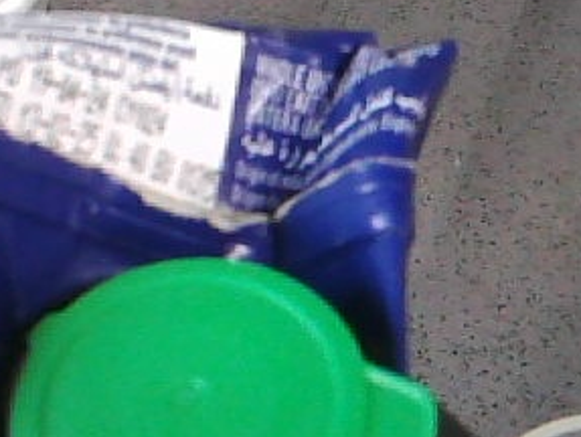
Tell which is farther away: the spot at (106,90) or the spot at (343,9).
The spot at (343,9) is more distant.
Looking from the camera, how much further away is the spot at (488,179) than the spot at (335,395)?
The spot at (488,179) is farther by 32.6 cm.
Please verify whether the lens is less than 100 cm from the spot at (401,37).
yes
